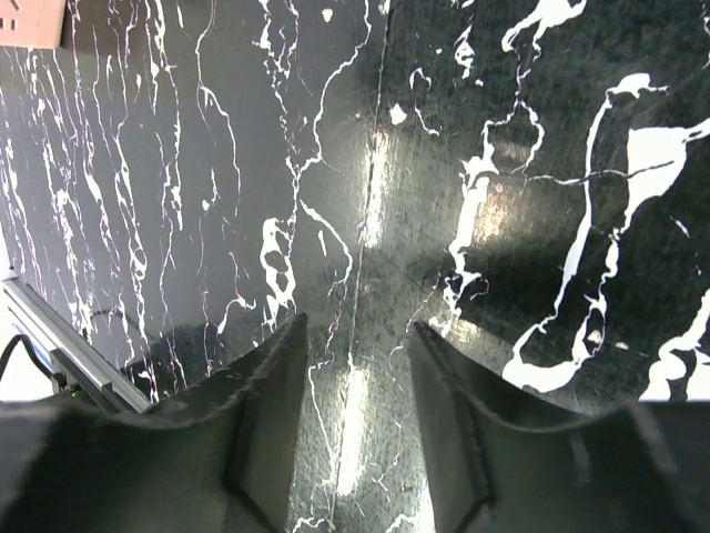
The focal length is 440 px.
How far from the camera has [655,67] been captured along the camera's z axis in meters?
0.105

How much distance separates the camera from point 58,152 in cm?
37.0

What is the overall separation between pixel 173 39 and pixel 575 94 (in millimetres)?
204

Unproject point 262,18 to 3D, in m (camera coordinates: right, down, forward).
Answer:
(-0.041, -0.107, 0.183)

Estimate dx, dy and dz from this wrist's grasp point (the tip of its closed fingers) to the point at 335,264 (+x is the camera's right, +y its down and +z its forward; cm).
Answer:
(-0.9, -2.2, 4.1)

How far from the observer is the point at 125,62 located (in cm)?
26.3

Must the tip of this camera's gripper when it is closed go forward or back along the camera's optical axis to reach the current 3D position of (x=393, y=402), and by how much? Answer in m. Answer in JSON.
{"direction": "forward", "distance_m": 0.039}

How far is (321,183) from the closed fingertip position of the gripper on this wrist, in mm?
68

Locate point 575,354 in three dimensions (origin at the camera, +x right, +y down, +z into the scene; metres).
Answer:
(0.067, 0.026, 0.134)

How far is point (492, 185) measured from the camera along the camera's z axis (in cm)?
13.8

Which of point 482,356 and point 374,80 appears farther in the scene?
point 374,80

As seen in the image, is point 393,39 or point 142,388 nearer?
point 142,388

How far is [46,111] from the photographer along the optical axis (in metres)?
0.365

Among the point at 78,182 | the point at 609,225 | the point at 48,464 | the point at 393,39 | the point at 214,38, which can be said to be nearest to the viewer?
the point at 48,464

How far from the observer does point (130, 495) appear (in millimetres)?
64

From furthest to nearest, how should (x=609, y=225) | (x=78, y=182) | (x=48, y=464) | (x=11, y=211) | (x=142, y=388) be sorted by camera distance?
(x=11, y=211)
(x=78, y=182)
(x=609, y=225)
(x=142, y=388)
(x=48, y=464)

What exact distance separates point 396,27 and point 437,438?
0.130 meters

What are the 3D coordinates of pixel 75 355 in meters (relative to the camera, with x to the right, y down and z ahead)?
(-0.311, 0.093, 0.472)

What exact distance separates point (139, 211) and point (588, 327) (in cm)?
28.4

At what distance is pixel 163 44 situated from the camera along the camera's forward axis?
0.764ft

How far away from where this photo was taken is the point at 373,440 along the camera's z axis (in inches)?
7.98

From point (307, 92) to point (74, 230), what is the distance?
12.65 inches

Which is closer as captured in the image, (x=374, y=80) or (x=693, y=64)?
(x=693, y=64)

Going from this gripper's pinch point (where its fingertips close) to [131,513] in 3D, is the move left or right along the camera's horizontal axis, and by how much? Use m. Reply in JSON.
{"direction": "left", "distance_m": 0.032}

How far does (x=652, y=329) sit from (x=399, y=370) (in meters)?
0.093

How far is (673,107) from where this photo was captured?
104 mm

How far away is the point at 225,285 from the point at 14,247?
463 millimetres
